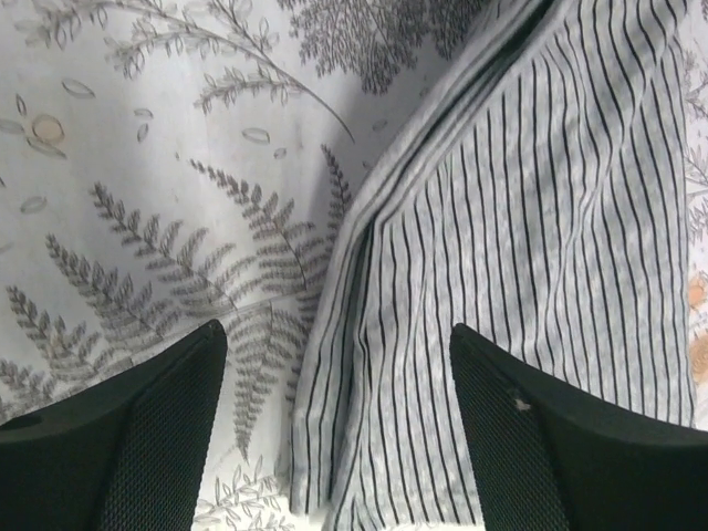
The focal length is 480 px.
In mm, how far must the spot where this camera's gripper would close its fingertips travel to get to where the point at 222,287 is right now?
41

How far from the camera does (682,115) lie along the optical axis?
196 millimetres

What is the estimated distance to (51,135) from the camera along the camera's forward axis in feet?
0.43

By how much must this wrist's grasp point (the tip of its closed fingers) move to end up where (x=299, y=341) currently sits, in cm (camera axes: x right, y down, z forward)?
(-1.5, 0.6, 1.8)

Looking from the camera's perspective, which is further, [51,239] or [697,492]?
[51,239]

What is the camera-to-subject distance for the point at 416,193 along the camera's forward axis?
15.9cm

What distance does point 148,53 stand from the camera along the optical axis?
13.7cm

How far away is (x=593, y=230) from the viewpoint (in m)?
0.20

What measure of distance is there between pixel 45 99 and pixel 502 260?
160 millimetres

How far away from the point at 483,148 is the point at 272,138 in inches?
3.07

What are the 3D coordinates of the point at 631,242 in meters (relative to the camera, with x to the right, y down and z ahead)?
(0.114, -0.009, 0.197)

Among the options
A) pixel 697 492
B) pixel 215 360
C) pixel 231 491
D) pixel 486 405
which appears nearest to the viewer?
pixel 697 492

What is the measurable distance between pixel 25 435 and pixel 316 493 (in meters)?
0.13

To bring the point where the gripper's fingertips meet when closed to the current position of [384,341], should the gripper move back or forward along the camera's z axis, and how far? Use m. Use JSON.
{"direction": "forward", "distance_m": 0.022}

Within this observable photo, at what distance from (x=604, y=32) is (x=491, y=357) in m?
0.15

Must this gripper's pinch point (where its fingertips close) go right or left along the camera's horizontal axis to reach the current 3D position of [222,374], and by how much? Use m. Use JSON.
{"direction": "left", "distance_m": 0.039}

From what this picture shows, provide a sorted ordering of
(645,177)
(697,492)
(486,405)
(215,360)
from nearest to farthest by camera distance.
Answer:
(697,492) → (486,405) → (215,360) → (645,177)

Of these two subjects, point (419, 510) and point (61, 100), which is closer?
point (61, 100)

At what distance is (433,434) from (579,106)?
0.14 metres

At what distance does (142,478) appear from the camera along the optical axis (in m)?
0.09

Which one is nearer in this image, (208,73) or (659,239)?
(208,73)

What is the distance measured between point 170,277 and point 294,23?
0.09m

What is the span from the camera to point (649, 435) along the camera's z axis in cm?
6.6

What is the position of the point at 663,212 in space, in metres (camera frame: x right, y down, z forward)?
(0.127, -0.022, 0.195)

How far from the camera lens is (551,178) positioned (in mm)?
184

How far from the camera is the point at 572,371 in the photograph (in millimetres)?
200

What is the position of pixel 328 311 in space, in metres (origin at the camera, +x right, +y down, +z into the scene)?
(-0.009, 0.016, 0.165)
